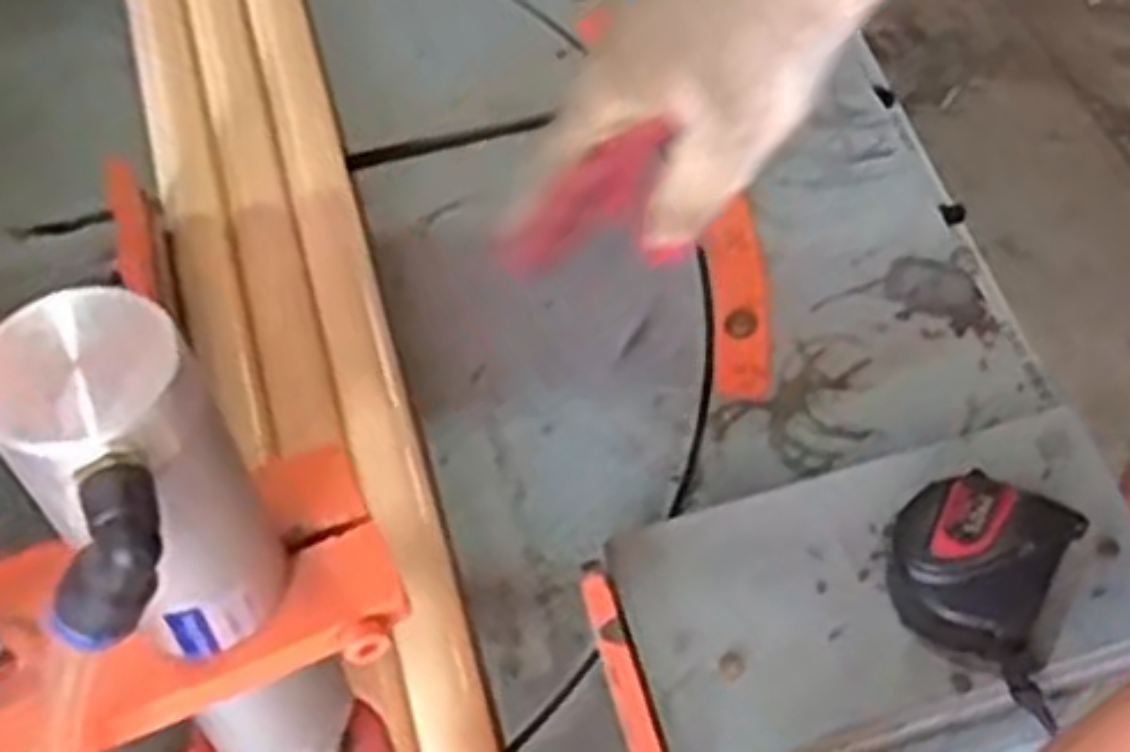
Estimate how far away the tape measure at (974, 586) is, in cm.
54.5
